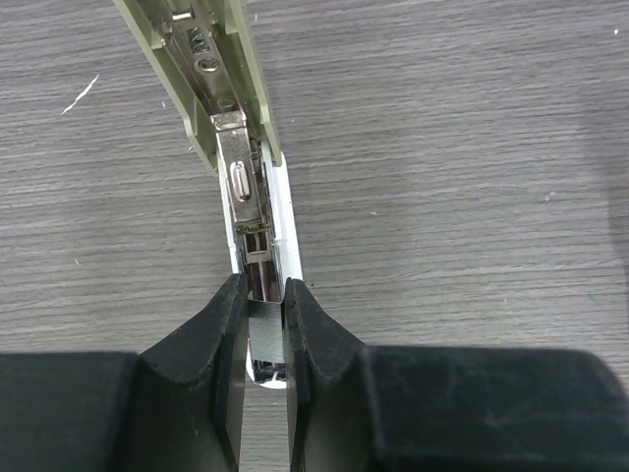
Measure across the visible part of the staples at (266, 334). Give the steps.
Real span ≈ 2.3 cm
Opposite edges: (266, 301), (266, 362)
Span in the image = 362 − 301 = 61 px
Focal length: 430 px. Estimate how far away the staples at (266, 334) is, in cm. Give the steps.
Depth = focal length × real span / span in the image = 430 × 2.3 / 61 = 16.2 cm
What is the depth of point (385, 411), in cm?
3.2
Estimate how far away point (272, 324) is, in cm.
15.6
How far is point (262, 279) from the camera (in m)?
0.157
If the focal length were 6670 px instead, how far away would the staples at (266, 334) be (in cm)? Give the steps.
Depth = focal length × real span / span in the image = 6670 × 2.3 / 61 = 251.5 cm
